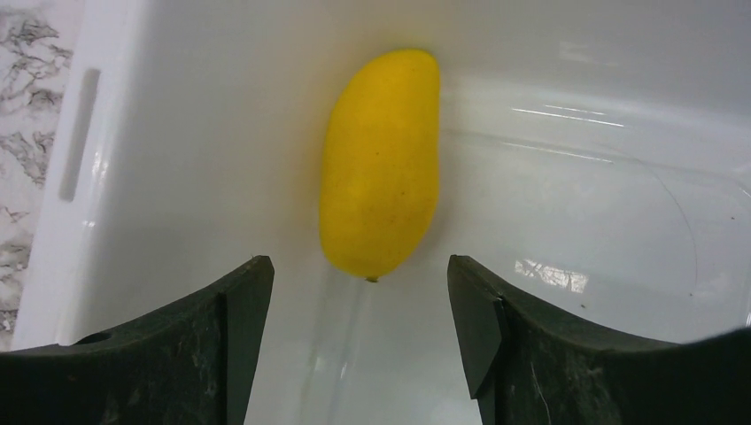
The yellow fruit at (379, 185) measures 58 millimetres across.
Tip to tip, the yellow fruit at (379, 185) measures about 114 millimetres.
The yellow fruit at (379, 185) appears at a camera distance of 183 millimetres.
